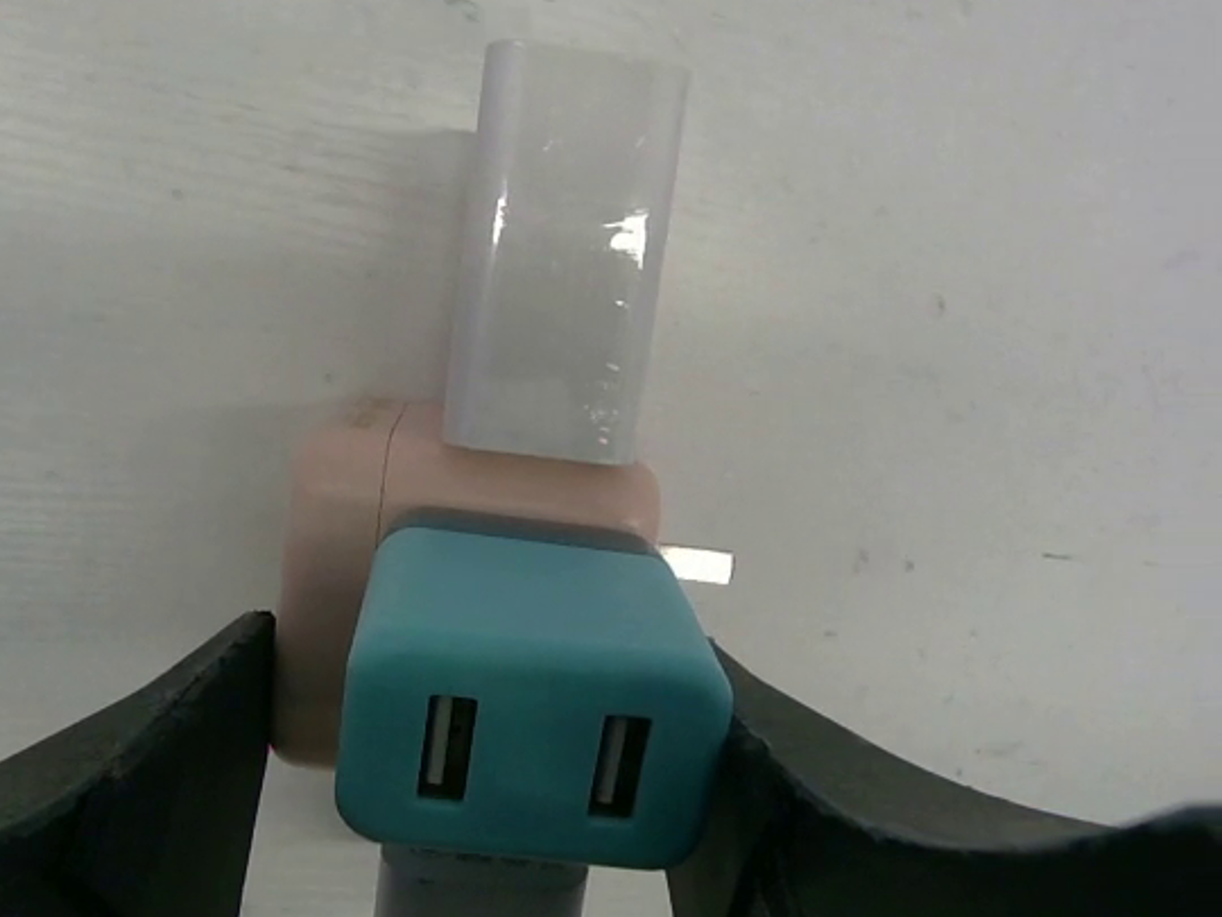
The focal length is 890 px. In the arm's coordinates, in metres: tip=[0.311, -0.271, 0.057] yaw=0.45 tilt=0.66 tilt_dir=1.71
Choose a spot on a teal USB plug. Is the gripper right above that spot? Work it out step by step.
Teal USB plug: at (539, 705)
Where the gripper would land: (463, 626)
Error right in the image ~ -0.001 m
Error up in the image ~ 0.011 m, after correcting for the viewing angle (in raw pixels, the point is below the landing spot)
Image right, in the arm's axes = (cos(yaw), sin(yaw)) = (cos(0.45), sin(0.45)) = (0.900, 0.435)
Image up, in the arm's axes = (-sin(yaw), cos(yaw)) = (-0.435, 0.900)
Move = error right * image right + error up * image up = -0.001 * (0.900, 0.435) + 0.011 * (-0.435, 0.900) = (-0.006, 0.009) m
New position = tip + move = (0.311, -0.271) + (-0.006, 0.009) = (0.305, -0.262) m
Length of the move = sqrt((-0.006)**2 + 0.009**2) = 0.011 m
Lined up (within 0.02 m)? 0.011 < 0.02, so yes
